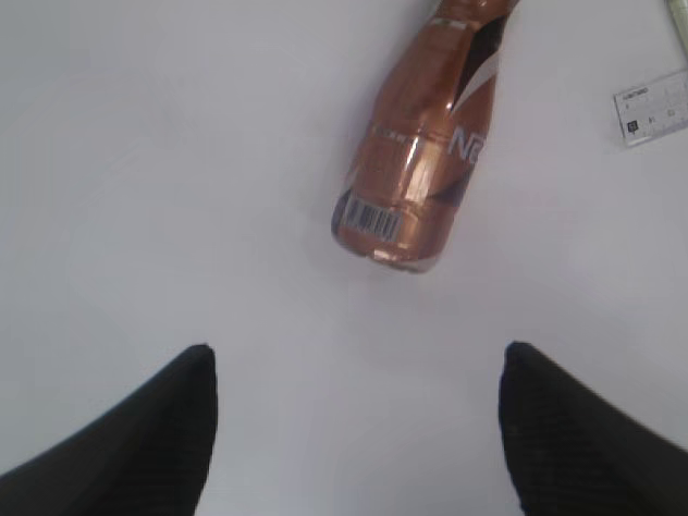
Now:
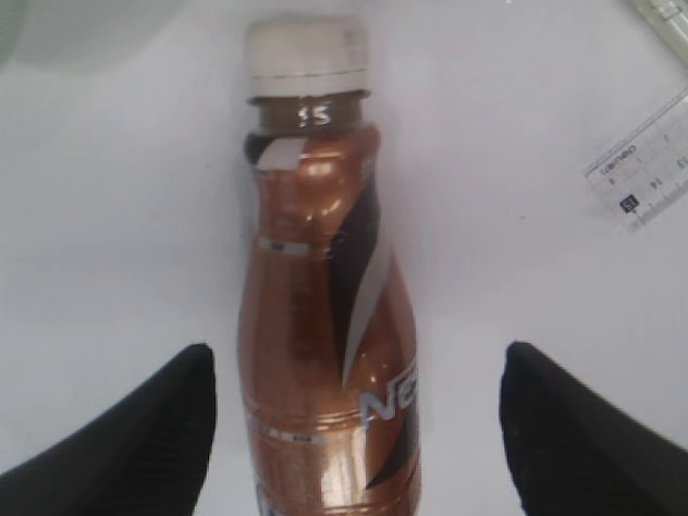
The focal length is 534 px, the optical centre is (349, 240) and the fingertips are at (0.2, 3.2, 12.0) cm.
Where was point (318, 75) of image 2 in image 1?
out of view
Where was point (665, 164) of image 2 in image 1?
[661, 109]
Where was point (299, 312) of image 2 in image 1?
[446, 59]
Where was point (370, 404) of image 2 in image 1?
[459, 137]
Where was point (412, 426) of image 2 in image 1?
[465, 185]
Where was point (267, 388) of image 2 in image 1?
[402, 103]
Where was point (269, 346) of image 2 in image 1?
[414, 78]
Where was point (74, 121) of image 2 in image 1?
out of view
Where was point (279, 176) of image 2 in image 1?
out of view
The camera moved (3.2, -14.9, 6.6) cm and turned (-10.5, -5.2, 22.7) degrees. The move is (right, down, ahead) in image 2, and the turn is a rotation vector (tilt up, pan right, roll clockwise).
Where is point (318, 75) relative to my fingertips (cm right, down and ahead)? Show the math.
In image 1: out of view, so can't triangulate
Depth ≈ 12.9 cm
Right of the camera = (x - centre x) * depth / focal length = (318 - 349) * 12.9 / 534 = -0.7 cm
Down from the camera = (y - centre y) * depth / focal length = (75 - 240) * 12.9 / 534 = -4.0 cm
From the fingertips = (right, down, depth) - fingertips = (-0.7, -4.0, 12.9) - (0.2, 3.2, 12.0) = (-0.9, -7.2, 0.9) cm
Would closing now pinch that exact spot? no
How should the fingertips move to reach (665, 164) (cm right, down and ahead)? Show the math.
In image 1: (661, 109)
Lens distortion: small
Without the rotation = (661, 109) rotated by (10.5, 5.2, -22.7) degrees = (652, -151)
Parallax in y = -151 - 164 = -315 px
Pixels from centre = -151 - 240 = -391 px
Depth = (focal length * move down - pixels from centre * move ahead) / parallax = (534 * (-14.9) - (-391) * 6.6) / (-315) = (-7956.6 - (-2580.6)) / (-315) = -5376 / (-315) = 17.1 cm
Right of the camera = (x - centre x) * depth / focal length = (665 - 349) * 17.1 / 534 = 10.1 cm
Down from the camera = (y - centre y) * depth / focal length = (164 - 240) * 17.1 / 534 = -2.4 cm
From the fingertips = (right, down, depth) - fingertips = (10.1, -2.4, 17.1) - (0.2, 3.2, 12.0) = (9.9, -5.6, 5.1) cm
Would closing now pinch that exact spot? no
